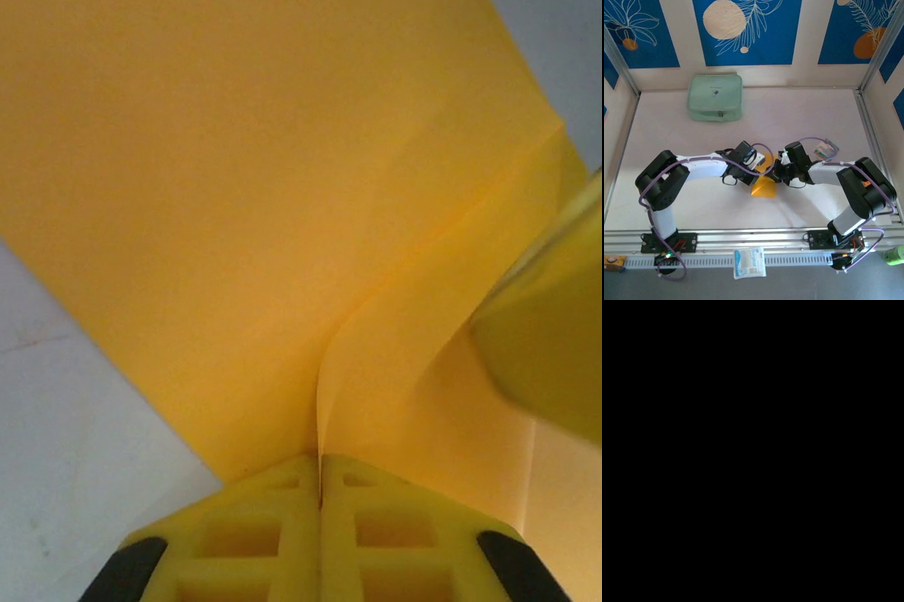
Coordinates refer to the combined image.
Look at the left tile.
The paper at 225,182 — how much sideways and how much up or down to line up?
0.7 inches left; 2.0 inches up.
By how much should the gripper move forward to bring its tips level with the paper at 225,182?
0.7 inches.
